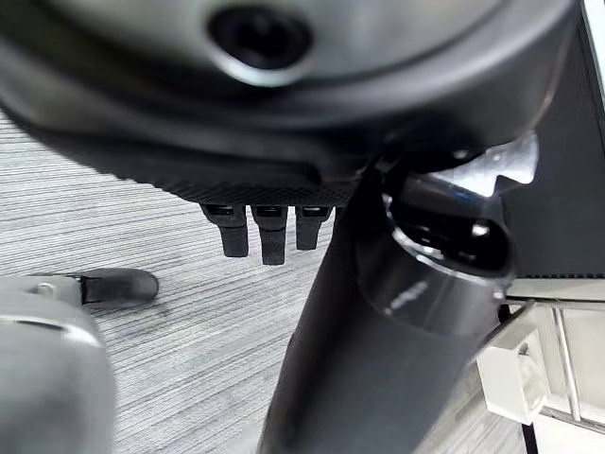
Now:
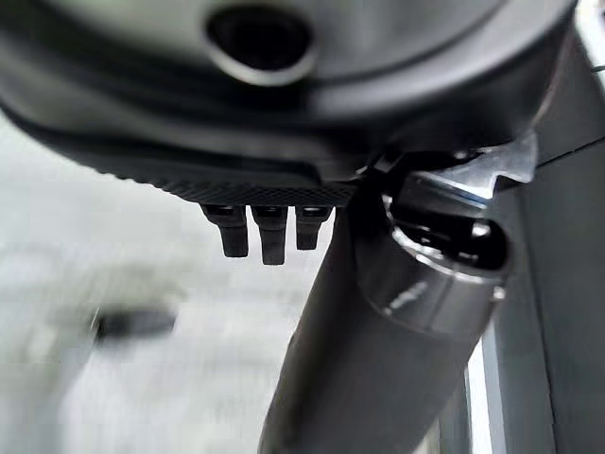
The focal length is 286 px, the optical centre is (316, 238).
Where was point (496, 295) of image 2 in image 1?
on the gripper
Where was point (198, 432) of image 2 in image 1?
hidden
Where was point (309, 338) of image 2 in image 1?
on the gripper
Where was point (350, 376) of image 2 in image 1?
on the gripper
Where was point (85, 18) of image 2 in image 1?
on the gripper
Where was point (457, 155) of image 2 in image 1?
on the gripper
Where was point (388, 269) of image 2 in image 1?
on the gripper
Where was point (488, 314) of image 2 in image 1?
on the gripper
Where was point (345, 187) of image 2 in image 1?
on the gripper
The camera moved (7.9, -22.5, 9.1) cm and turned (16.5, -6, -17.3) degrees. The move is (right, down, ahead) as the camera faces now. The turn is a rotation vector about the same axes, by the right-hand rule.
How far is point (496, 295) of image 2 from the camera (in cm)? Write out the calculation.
In image 1: it moves with the camera, so can't triangulate
Estimated depth ≈ 6.8 cm
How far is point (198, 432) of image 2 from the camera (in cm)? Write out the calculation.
In image 1: hidden, so can't triangulate
Estimated depth ≈ 55.9 cm
